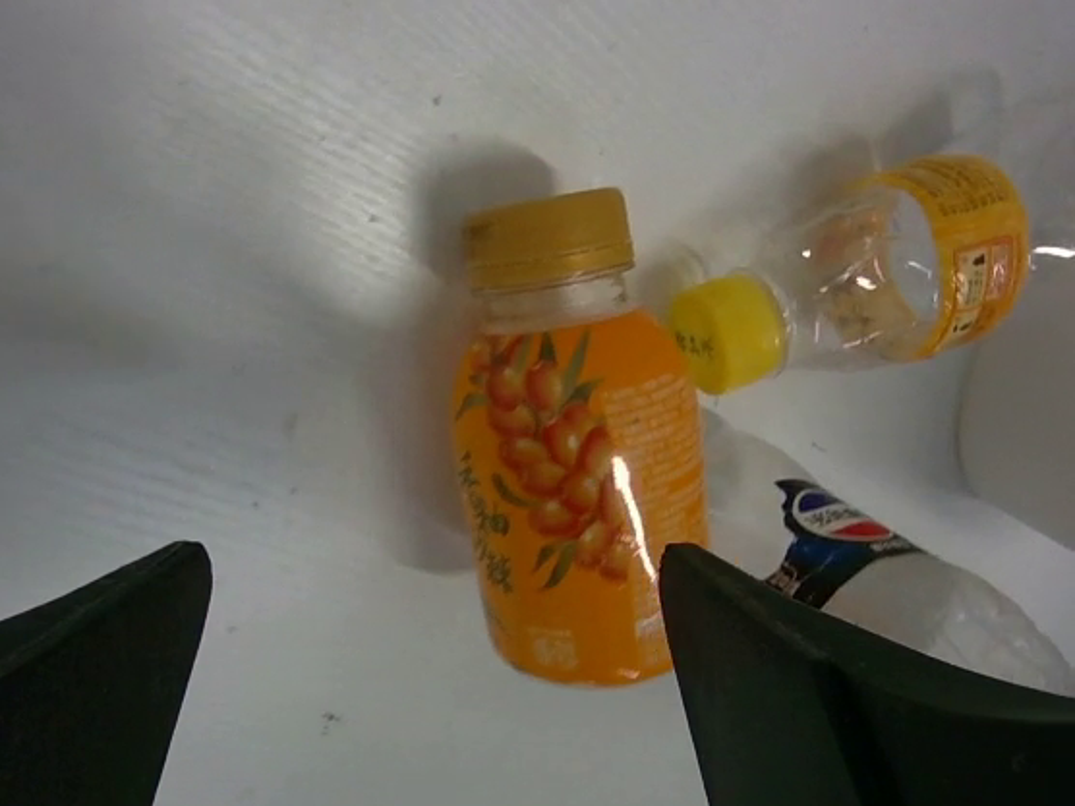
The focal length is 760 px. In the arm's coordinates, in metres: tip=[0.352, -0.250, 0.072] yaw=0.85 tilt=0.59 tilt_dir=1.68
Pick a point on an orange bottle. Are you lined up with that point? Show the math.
Orange bottle: pixel (582, 505)
Spot straight below the gripper: (337, 433)
Offset right in the picture ~ 0.040 m
Offset up in the picture ~ -0.002 m
Picture right, in the arm's axes = (cos(yaw), sin(yaw)) = (cos(0.85), sin(0.85)) = (0.660, 0.751)
Picture up, in the arm's axes = (-sin(yaw), cos(yaw)) = (-0.751, 0.660)
Move = offset right * picture right + offset up * picture up = 0.040 * (0.660, 0.751) + (-0.002) * (-0.751, 0.660) = (0.028, 0.029) m
Target = tip + move = (0.352, -0.250) + (0.028, 0.029) = (0.380, -0.221) m
Distance to move = sqrt(0.028**2 + 0.029**2) = 0.040 m
Lined up (within 0.02 m)? 0.040 >= 0.02, so no
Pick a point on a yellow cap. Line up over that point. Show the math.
Yellow cap: pixel (729, 335)
Spot straight below the gripper: (337, 433)
Offset right in the picture ~ 0.105 m
Offset up in the picture ~ 0.022 m
Picture right, in the arm's axes = (cos(yaw), sin(yaw)) = (cos(0.85), sin(0.85)) = (0.660, 0.751)
Picture up, in the arm's axes = (-sin(yaw), cos(yaw)) = (-0.751, 0.660)
Move = offset right * picture right + offset up * picture up = 0.105 * (0.660, 0.751) + 0.022 * (-0.751, 0.660) = (0.053, 0.093) m
Target = tip + move = (0.352, -0.250) + (0.053, 0.093) = (0.405, -0.157) m
Distance to move = sqrt(0.053**2 + 0.093**2) = 0.107 m
Lined up before the move (within 0.02 m)? 0.107 >= 0.02, so no
